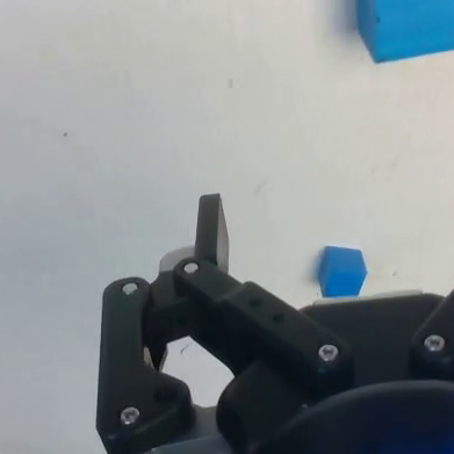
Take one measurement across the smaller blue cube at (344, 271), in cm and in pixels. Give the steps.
Physical size ≈ 3.9 cm
Edges: (318, 271), (366, 271)
Apparent size = 366 - 318 = 48 px
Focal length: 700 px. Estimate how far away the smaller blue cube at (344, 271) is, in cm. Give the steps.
Depth = focal length * physical size / apparent size = 700 * 3.9 / 48 = 56.9 cm
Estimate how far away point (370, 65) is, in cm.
45.7
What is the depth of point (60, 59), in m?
0.440
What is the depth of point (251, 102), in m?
0.468
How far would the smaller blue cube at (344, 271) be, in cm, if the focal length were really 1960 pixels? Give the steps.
Depth = focal length * physical size / apparent size = 1960 * 3.9 / 48 = 159.2 cm
